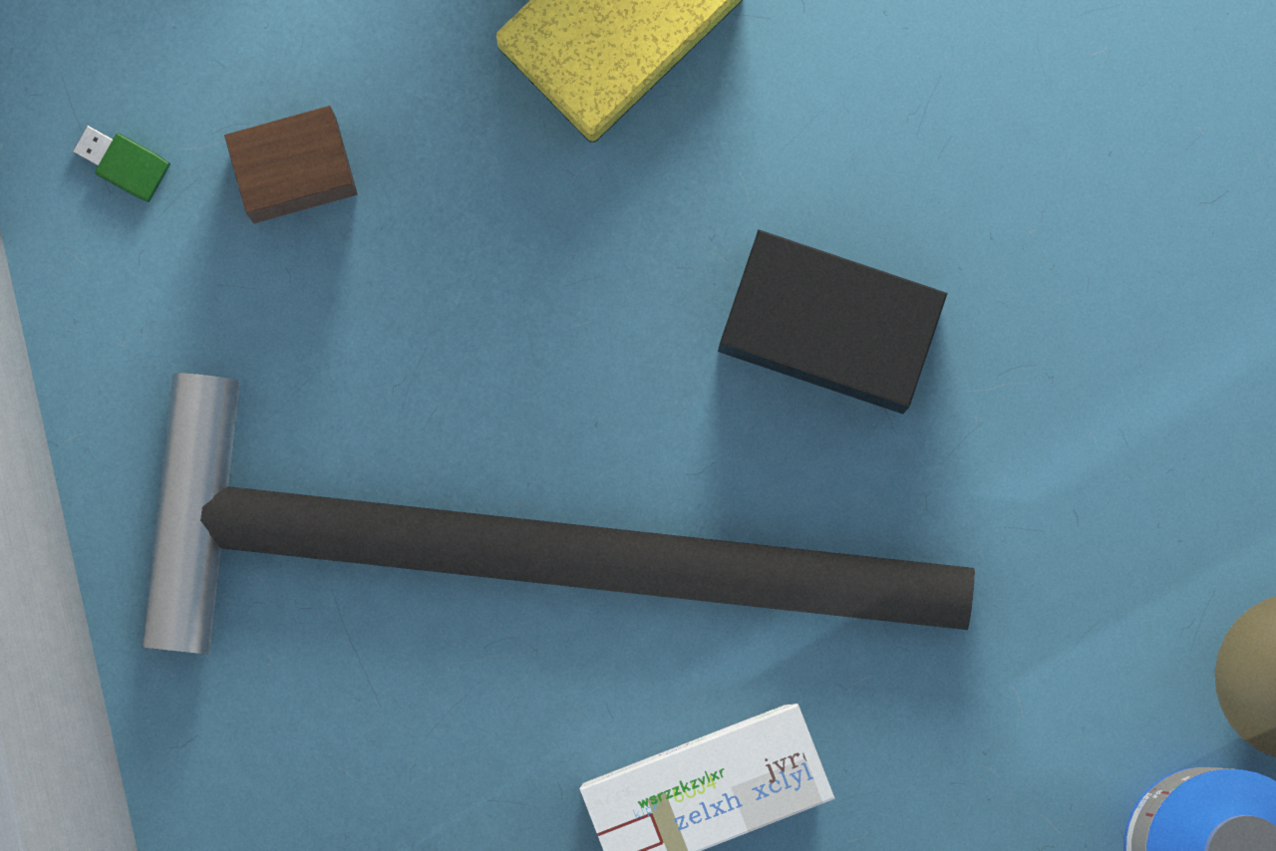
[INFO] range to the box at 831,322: 219 cm
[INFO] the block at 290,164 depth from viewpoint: 220 cm
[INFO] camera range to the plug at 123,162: 223 cm
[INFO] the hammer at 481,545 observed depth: 221 cm
